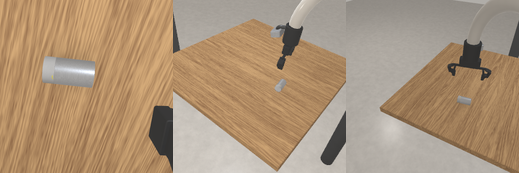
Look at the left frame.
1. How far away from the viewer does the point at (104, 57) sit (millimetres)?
250 mm
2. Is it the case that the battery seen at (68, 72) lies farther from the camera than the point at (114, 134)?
No
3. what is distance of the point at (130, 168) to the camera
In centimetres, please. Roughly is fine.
30 cm
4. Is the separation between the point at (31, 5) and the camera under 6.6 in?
No
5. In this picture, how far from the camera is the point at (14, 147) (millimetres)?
285 mm
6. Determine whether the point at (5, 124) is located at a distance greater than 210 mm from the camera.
Yes
